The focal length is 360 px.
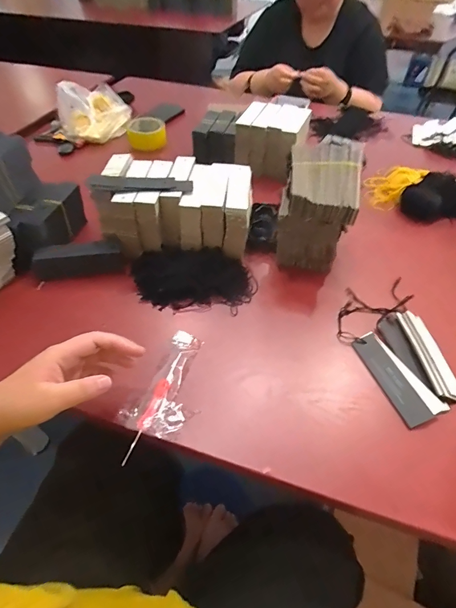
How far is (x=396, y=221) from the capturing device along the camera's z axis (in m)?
0.690

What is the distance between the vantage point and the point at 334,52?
1331 millimetres

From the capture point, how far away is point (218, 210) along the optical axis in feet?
1.720

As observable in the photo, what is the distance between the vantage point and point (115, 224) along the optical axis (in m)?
0.559

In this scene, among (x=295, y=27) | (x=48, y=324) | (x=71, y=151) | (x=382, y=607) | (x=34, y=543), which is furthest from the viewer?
(x=295, y=27)

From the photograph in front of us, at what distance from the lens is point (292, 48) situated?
4.342 feet

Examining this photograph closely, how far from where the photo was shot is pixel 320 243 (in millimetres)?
533

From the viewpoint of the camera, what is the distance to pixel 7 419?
0.322m

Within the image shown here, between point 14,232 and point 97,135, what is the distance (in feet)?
1.529

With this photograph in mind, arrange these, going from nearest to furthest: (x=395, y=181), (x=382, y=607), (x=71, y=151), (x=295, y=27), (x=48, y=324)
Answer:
1. (x=48, y=324)
2. (x=382, y=607)
3. (x=395, y=181)
4. (x=71, y=151)
5. (x=295, y=27)

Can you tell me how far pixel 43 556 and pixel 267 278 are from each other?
1.533ft

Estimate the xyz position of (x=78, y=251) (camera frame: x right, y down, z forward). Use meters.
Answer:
(-0.227, -0.079, 0.540)

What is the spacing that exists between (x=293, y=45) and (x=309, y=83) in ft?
1.054

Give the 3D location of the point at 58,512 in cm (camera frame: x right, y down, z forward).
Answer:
(-20.7, 25.5, 43.6)

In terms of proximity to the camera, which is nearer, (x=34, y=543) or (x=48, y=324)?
(x=34, y=543)

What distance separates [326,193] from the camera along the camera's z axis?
0.498 m

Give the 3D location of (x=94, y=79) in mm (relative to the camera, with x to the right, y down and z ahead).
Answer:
(-439, -736, 1170)

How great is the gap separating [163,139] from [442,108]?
228.2 cm

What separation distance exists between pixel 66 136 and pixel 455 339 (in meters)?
0.947

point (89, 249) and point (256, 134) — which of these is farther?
point (256, 134)

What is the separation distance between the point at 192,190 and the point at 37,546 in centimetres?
50.8

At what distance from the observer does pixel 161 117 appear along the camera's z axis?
0.986 meters

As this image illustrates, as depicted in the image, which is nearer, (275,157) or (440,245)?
(440,245)
